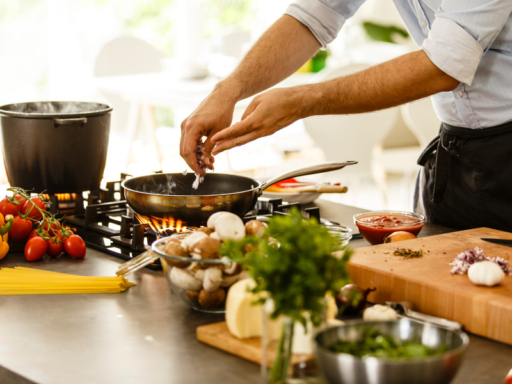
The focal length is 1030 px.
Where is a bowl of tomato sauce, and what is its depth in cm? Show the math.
Location: (386, 224)
Endpoints: (357, 226), (424, 221)
Apparent size = √((424 - 357)² + (226 - 221)²) = 67 px
True size ≈ 14.2 cm
Distance = focal length · true size / apparent size = 1030 · 14.2 / 67 = 218.3 cm
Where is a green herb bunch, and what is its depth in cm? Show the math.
Location: (293, 265)
Endpoints: (247, 236), (336, 291)
Apparent size = √((336 - 247)² + (291 - 236)²) = 105 px
True size ≈ 13.9 cm
Distance = focal length · true size / apparent size = 1030 · 13.9 / 105 = 136.4 cm
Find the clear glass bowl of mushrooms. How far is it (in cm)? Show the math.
Location: (204, 260)
Endpoints: (178, 295), (237, 217)
Apparent size = √((237 - 178)² + (295 - 217)²) = 98 px
True size ≈ 16.0 cm
Distance = focal length · true size / apparent size = 1030 · 16.0 / 98 = 168.2 cm
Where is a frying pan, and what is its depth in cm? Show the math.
Location: (205, 195)
Endpoints: (127, 203), (355, 162)
Apparent size = √((355 - 127)² + (203 - 162)²) = 232 px
True size ≈ 46.6 cm
Distance = focal length · true size / apparent size = 1030 · 46.6 / 232 = 206.9 cm
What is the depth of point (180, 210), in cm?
200.8
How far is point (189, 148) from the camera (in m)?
2.234
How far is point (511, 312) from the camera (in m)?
1.620
